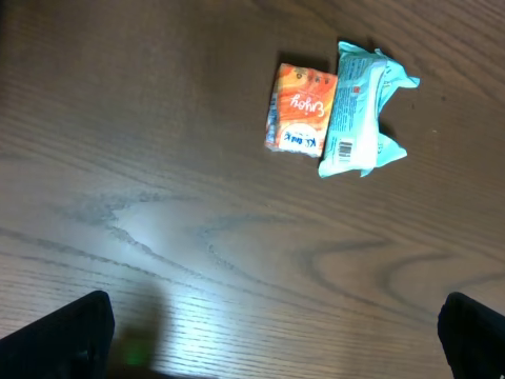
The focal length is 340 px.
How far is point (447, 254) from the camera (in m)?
0.399
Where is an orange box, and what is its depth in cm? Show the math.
Pixel: (304, 91)
Opposite edges: (292, 151), (308, 68)
Size in the image = sqrt((308 - 292)^2 + (151 - 68)^2) = 85 px
Actual size: about 7.4 cm
Depth = focal length * actual size / size in the image = 340 * 7.4 / 85 = 29.6 cm
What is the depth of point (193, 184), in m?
0.322
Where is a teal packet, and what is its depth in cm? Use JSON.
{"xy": [362, 148], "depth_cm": 31.3}
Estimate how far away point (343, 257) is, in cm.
36.9
